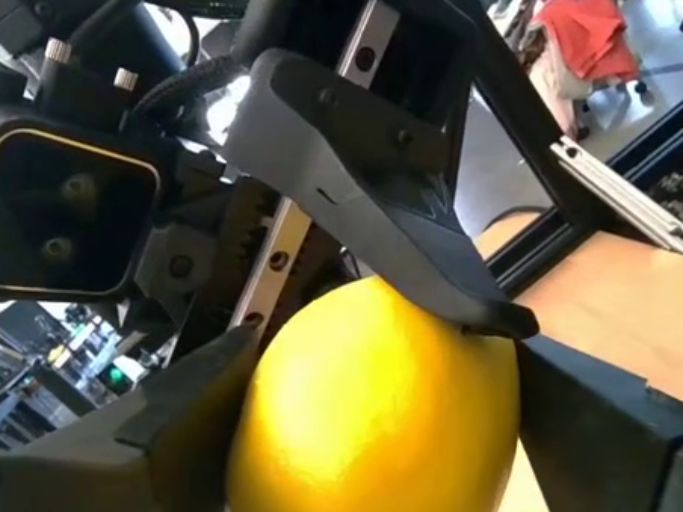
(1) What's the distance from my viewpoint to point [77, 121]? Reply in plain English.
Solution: 154 mm, roughly.
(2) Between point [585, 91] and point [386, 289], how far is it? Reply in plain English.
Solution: Estimated: 2879 mm.
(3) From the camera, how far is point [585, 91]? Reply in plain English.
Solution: I'd say 2533 mm.
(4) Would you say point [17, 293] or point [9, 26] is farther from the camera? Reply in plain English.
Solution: Point [9, 26].
